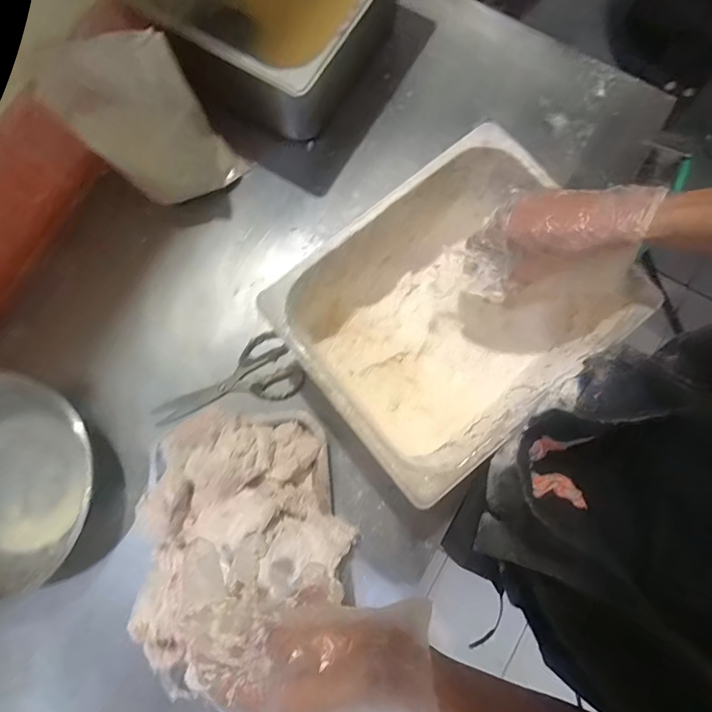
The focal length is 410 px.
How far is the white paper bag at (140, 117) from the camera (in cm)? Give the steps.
Endpoints: (81, 39), (187, 201)
Real size ≈ 22.8 cm
Apparent size = √((187 − 81)² + (201 − 39)²) = 194 px
Distance from the camera = focal length × real size ÷ apparent size = 410 × 22.8 ÷ 194 = 48.2 cm
